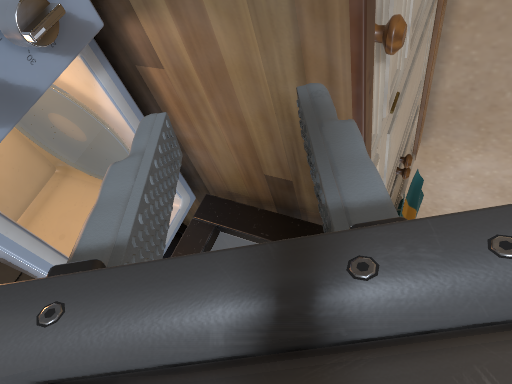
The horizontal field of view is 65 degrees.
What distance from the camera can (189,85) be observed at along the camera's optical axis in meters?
0.44

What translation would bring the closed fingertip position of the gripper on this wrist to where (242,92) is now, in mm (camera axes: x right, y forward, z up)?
(-7, 264, 77)

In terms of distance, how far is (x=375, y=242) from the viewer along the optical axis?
6.3 cm

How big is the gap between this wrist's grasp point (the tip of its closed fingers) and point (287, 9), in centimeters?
19.7

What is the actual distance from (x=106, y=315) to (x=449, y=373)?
4.9 cm

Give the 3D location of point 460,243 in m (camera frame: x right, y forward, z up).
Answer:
(0.031, 0.060, -0.008)

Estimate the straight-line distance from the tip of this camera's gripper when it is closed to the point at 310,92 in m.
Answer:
0.03

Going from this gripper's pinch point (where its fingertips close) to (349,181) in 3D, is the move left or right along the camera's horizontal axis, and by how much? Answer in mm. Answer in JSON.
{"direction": "right", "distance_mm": 30}

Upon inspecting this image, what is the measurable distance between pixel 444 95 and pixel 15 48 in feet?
4.71

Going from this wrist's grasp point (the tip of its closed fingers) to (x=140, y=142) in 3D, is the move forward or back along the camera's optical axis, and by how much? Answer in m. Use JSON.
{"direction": "back", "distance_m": 0.020}

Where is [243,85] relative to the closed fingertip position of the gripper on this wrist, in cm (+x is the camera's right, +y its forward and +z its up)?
(-0.5, 25.4, 8.2)

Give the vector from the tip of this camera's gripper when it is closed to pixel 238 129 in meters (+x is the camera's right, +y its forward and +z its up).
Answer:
(-0.013, 0.325, 0.048)

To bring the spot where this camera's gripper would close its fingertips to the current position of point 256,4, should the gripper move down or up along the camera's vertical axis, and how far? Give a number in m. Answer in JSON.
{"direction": "up", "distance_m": 0.122}

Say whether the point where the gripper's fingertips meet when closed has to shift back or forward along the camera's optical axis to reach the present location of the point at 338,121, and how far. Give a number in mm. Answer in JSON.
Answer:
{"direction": "back", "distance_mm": 34}

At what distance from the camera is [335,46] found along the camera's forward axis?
318 millimetres

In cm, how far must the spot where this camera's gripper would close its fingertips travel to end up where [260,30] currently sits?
21.6

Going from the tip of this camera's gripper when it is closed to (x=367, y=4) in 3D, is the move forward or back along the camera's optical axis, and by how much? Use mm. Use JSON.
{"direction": "forward", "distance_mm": 131}

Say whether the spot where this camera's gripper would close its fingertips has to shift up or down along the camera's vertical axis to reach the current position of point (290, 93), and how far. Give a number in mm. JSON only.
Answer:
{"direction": "up", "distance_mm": 69}

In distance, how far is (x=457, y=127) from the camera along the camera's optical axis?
1533 millimetres

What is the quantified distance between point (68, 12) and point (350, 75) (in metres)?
0.25
